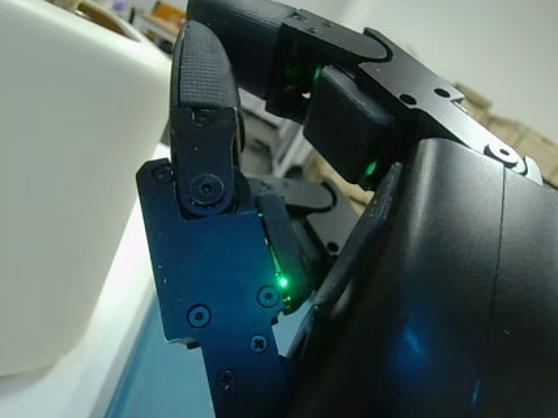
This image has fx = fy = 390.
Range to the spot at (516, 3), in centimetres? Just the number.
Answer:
274.9
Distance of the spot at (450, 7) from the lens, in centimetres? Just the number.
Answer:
277.2
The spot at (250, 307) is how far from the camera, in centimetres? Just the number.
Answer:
7.3
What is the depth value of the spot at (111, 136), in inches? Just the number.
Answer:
5.9
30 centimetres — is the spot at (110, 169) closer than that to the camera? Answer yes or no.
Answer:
yes
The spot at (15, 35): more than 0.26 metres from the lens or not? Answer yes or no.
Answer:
no
